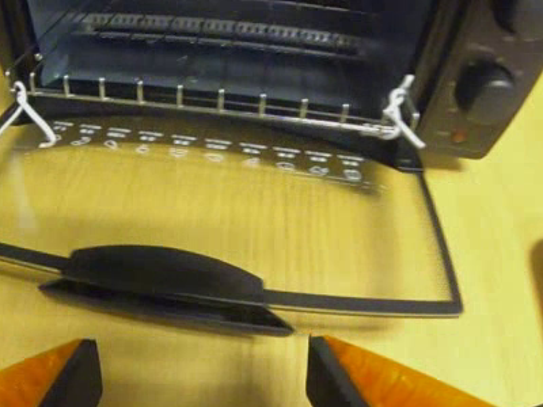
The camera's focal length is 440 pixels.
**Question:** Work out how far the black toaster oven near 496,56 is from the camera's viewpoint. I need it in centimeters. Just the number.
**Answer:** 22.7

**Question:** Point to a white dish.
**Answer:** Not in this picture

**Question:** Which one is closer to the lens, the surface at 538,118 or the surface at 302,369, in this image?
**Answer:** surface at 302,369

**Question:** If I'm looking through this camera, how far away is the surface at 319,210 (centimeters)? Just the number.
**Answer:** 27.5

